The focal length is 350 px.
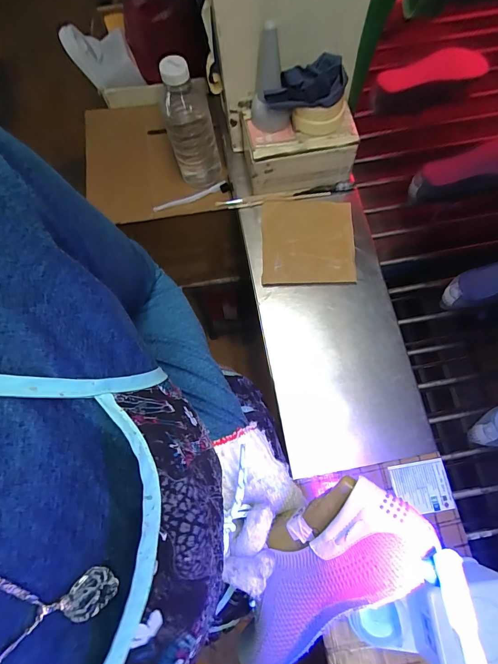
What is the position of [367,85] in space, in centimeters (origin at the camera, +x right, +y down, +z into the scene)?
(28.6, -56.5, 90.8)

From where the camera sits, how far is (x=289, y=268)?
66.2 centimetres

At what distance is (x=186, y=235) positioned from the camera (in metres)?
0.926

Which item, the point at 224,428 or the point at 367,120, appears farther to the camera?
the point at 367,120

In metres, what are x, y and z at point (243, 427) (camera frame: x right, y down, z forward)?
(-0.004, 0.085, 0.288)

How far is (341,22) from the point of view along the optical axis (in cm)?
76.0

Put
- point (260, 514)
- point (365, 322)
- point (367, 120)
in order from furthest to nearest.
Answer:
1. point (367, 120)
2. point (365, 322)
3. point (260, 514)

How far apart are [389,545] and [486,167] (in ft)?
2.733

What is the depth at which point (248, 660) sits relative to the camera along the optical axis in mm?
267

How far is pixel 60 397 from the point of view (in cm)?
14.8

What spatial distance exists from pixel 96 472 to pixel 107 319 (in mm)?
74

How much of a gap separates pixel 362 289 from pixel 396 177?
32.5cm

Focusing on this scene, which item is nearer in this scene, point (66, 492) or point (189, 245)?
point (66, 492)

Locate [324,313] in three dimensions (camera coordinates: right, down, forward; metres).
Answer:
(0.138, -0.024, 0.621)

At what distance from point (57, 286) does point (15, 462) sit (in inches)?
2.91

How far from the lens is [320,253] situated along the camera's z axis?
2.198ft

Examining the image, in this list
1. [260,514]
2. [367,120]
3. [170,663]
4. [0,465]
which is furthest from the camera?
[367,120]

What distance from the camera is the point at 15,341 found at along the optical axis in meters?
0.140

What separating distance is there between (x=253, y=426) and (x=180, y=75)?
2.159ft

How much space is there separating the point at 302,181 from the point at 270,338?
12.66 inches

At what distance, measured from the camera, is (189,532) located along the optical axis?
6.06 inches

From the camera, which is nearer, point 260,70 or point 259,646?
point 259,646

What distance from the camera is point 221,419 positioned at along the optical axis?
0.291 meters
